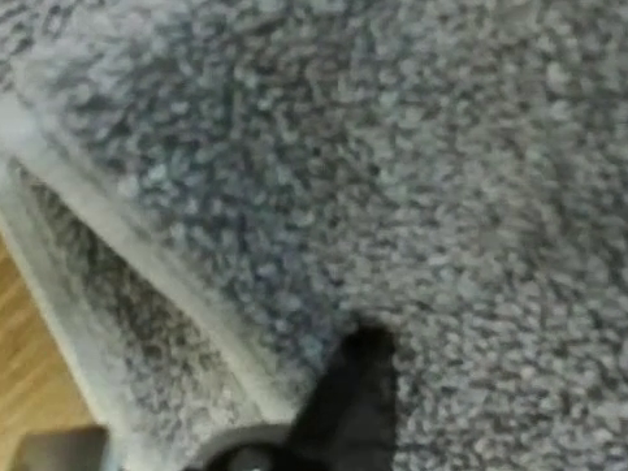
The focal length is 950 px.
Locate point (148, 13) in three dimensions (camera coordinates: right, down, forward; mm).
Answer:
(-22, -31, 139)

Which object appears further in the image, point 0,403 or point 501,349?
point 0,403

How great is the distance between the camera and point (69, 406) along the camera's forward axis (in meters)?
0.175

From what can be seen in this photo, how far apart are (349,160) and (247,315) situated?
0.028 m

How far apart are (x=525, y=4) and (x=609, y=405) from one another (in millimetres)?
66

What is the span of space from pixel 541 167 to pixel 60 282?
0.251 feet

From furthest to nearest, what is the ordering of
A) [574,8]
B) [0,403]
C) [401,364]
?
[0,403] → [401,364] → [574,8]

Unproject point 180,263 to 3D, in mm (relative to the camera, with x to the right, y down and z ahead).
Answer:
(-19, 4, 147)

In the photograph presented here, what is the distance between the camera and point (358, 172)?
0.146 m

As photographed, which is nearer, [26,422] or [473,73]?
[473,73]

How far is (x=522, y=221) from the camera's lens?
0.477ft

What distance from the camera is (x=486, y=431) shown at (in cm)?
15.5

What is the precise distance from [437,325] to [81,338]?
2.20 inches

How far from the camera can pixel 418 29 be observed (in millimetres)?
137

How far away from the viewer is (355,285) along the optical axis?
0.497 feet

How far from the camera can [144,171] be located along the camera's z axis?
14.3 cm

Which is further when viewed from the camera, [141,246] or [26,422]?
[26,422]

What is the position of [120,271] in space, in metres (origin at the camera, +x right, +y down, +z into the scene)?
(-0.030, 0.006, 0.159)

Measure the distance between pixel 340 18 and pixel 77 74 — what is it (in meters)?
0.037

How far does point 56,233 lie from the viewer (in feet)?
0.511

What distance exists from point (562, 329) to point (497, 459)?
25mm

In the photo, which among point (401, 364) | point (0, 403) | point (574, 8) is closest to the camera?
point (574, 8)

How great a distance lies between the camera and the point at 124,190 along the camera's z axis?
0.143 metres
